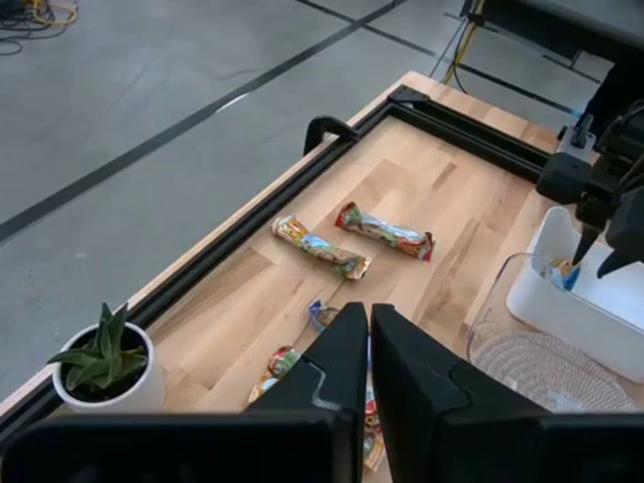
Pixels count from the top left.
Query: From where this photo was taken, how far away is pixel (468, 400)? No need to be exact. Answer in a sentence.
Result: That's 60 millimeters.
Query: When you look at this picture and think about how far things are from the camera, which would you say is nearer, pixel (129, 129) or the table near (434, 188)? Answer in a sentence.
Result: It's the table near (434, 188).
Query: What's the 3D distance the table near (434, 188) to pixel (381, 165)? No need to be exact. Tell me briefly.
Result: Close to 88 millimeters.
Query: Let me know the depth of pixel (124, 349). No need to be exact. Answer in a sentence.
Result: It's roughly 373 millimeters from the lens.
